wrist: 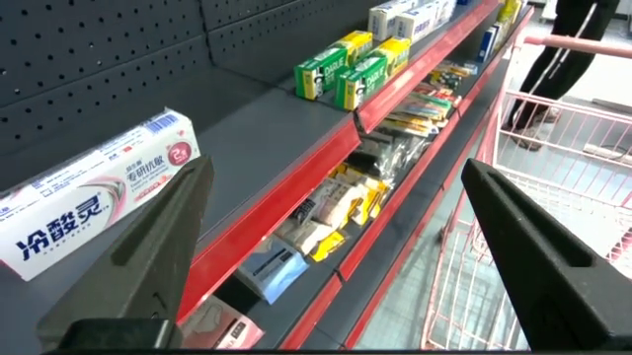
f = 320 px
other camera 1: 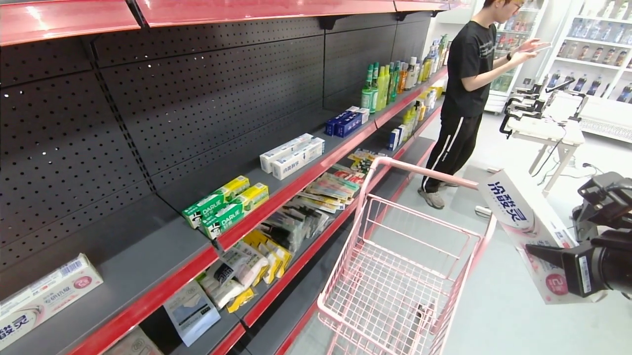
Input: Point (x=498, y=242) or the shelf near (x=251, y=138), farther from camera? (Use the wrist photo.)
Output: the shelf near (x=251, y=138)
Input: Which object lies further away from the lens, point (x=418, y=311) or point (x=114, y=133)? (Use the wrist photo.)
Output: Point (x=418, y=311) is the farther one.
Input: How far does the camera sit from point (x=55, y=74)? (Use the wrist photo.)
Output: The depth is 42.5 cm.
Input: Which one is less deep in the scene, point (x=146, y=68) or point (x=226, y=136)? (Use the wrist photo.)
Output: Point (x=226, y=136) is the nearer one.
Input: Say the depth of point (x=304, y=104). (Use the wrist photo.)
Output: Maybe 48.0 cm.
